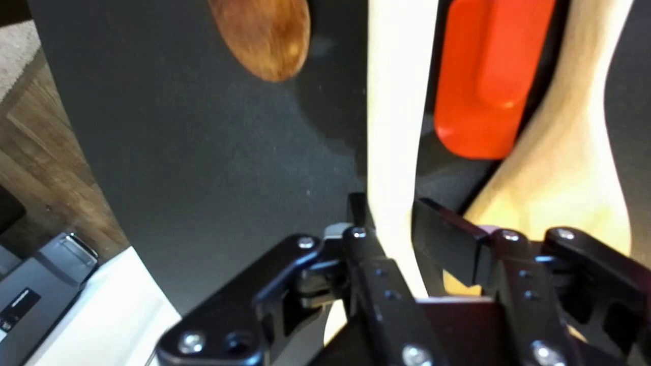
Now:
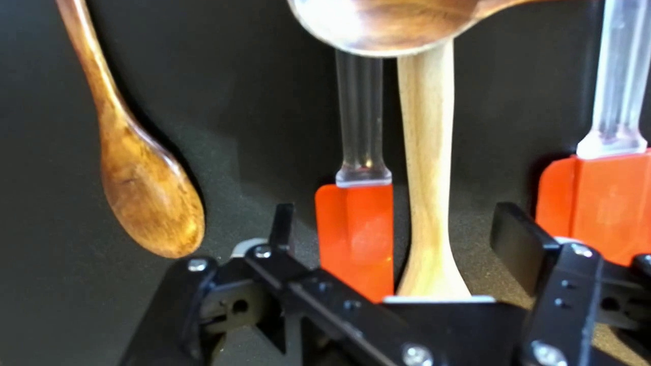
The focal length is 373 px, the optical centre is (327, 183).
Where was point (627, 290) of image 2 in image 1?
on the gripper
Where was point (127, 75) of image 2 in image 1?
out of view
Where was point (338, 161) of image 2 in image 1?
out of view
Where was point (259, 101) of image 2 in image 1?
out of view
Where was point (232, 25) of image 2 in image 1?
out of view
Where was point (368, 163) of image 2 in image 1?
out of view
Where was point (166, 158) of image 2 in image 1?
out of view
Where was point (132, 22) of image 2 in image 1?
out of view
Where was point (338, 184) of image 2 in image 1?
out of view
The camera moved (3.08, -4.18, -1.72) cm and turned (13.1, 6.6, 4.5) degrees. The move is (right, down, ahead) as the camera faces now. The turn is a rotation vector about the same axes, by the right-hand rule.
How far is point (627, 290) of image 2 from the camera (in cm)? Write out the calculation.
In image 1: it moves with the camera, so can't triangulate
Depth by eye ≈ 11.1 cm
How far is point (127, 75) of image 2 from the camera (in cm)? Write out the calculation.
In image 1: out of view, so can't triangulate
Depth by eye ≈ 16.2 cm
